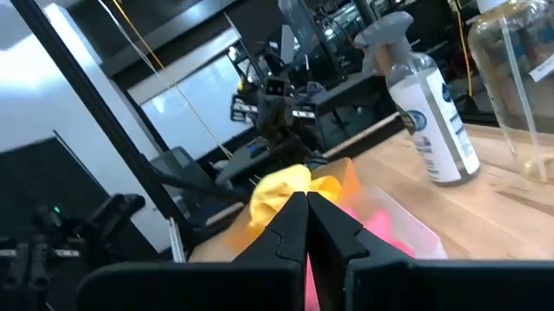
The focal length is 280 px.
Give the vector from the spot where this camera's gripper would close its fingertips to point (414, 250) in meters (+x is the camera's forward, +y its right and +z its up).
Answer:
(0.229, 0.149, -0.096)

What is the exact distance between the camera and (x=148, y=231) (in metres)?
2.881

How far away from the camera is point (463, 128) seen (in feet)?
1.346

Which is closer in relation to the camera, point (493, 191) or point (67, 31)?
point (493, 191)

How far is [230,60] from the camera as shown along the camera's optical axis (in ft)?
12.095

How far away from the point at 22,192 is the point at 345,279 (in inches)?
113.65

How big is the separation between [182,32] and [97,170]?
1.987 m

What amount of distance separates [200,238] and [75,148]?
3091 millimetres

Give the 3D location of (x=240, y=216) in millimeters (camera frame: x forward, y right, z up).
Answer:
(660, -98, -140)

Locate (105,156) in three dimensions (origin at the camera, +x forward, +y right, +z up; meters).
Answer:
(3.162, -2.006, -0.001)

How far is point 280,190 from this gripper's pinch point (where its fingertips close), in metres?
0.388

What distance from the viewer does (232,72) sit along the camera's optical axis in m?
3.689

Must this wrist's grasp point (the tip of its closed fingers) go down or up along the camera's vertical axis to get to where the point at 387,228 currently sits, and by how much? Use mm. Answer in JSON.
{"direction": "down", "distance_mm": 70}

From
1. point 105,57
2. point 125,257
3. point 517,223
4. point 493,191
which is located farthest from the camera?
point 105,57

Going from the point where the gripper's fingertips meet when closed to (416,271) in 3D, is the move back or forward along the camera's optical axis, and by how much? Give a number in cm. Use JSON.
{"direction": "back", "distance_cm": 7.4}

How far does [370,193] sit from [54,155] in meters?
3.203

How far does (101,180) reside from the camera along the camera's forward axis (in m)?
3.148

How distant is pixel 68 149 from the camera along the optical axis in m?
2.954

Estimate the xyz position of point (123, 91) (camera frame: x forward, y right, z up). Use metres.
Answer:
(3.627, -2.064, 0.855)

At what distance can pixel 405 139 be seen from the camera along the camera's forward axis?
0.698 meters

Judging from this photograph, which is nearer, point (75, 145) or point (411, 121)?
point (411, 121)

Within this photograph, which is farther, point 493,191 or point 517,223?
point 493,191

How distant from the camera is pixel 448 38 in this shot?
7.443 feet

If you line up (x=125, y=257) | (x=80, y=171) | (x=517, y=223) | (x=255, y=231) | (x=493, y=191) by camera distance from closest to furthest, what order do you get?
1. (x=517, y=223)
2. (x=493, y=191)
3. (x=255, y=231)
4. (x=125, y=257)
5. (x=80, y=171)

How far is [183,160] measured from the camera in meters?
2.749

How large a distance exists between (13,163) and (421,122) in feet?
9.655

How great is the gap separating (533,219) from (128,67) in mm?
4200
